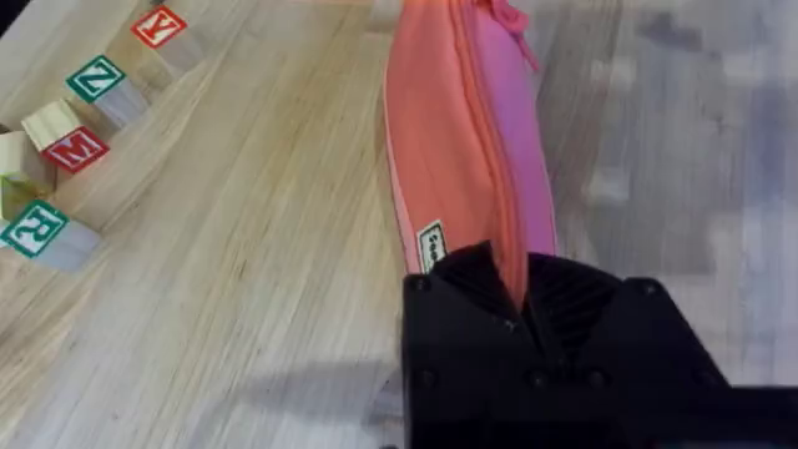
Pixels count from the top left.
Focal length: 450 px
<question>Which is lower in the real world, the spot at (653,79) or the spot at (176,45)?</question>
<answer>The spot at (653,79)</answer>
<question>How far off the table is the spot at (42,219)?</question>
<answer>~3.0cm</answer>
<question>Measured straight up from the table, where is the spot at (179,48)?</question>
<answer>~2.1cm</answer>
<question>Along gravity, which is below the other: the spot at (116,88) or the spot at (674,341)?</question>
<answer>The spot at (116,88)</answer>
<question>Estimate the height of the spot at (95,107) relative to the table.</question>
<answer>~2.4cm</answer>
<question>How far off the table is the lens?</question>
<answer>~26.4cm</answer>
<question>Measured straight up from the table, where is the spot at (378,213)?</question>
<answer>~0.0cm</answer>
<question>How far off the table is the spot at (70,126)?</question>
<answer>~3.0cm</answer>
